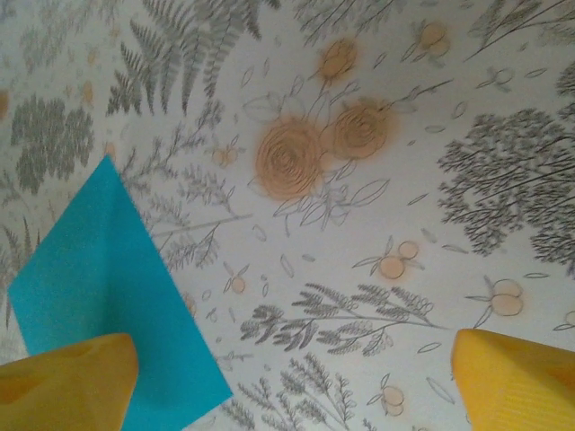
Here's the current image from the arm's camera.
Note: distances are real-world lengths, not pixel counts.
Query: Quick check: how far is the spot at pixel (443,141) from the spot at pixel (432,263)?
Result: 2.1 inches.
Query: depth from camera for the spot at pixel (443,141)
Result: 6.1 inches.
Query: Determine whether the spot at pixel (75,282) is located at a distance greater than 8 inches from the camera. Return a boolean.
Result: True
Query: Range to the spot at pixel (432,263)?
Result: 6.1 inches.
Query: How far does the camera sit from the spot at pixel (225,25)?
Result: 8.3 inches.
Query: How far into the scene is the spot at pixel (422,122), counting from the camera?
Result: 6.2 inches.
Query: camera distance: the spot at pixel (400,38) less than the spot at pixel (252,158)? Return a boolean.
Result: True
